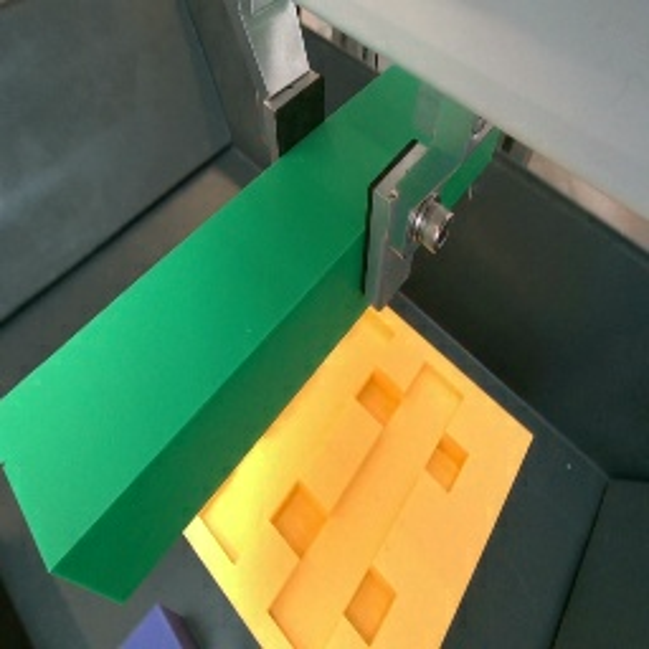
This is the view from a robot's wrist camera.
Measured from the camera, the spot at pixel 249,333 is 0.111 m away.
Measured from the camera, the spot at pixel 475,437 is 0.327 m away.
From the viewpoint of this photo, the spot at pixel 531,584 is 0.330 m away.
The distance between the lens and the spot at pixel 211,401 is 0.103 m.
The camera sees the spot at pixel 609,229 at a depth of 0.301 m.
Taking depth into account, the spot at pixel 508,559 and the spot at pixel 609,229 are 0.218 m apart.
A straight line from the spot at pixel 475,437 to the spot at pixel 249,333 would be 0.272 m long.
